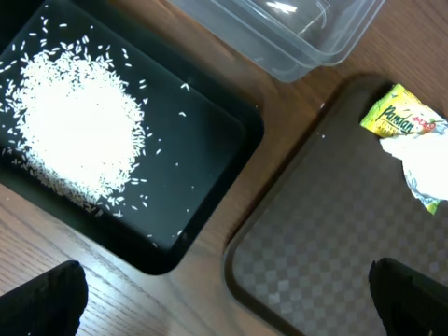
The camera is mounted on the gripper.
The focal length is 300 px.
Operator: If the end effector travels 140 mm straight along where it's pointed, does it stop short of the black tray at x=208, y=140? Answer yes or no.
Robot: yes
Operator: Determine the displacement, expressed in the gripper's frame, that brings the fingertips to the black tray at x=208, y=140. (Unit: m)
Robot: 0.019 m left, then 0.044 m down, then 0.234 m forward
